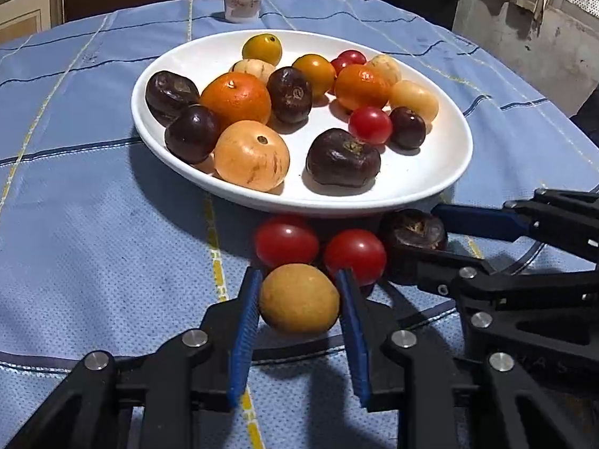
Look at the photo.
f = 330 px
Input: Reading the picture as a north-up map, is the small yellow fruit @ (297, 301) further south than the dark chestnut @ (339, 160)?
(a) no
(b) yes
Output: (b) yes
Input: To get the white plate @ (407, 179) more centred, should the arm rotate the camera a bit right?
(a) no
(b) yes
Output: (b) yes
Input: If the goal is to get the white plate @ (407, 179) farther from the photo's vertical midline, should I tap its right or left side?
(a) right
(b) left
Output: (b) left
